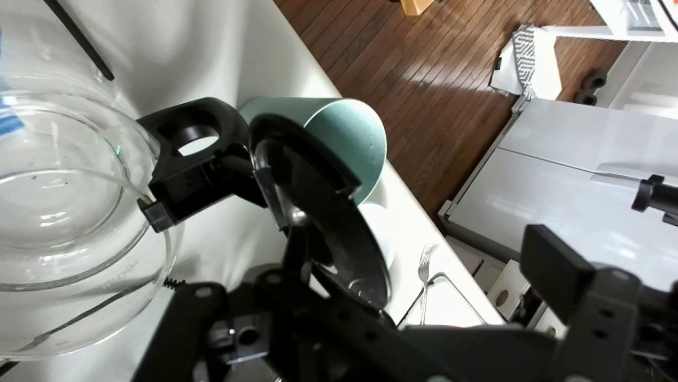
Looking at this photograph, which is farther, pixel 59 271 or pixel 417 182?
pixel 417 182

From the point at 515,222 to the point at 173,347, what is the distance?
214.8 cm

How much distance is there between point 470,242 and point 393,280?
5.625 ft

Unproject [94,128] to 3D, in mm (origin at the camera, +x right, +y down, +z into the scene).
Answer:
(-177, -45, 287)

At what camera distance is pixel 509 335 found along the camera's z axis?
93 millimetres

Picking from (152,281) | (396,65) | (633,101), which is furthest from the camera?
(633,101)

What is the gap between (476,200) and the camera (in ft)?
7.237

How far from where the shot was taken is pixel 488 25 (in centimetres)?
200.1

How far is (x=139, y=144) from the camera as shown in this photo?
294 millimetres

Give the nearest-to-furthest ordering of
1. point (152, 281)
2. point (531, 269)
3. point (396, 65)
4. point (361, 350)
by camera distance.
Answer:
1. point (361, 350)
2. point (531, 269)
3. point (152, 281)
4. point (396, 65)

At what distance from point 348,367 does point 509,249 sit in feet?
6.635

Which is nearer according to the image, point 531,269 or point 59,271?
point 531,269

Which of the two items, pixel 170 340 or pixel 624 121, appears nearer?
pixel 170 340

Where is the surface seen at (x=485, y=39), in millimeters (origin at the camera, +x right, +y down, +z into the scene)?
(760, -781, 2023)

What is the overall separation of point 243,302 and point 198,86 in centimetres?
26.1

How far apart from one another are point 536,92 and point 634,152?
696 millimetres

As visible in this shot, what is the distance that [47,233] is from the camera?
29.3cm

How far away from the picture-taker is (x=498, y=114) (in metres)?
2.313

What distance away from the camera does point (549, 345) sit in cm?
9.0

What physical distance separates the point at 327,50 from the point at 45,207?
4.322ft

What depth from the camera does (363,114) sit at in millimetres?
294

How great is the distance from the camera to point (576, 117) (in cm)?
217.8

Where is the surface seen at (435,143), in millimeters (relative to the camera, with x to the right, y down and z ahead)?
(502, -250, 2042)
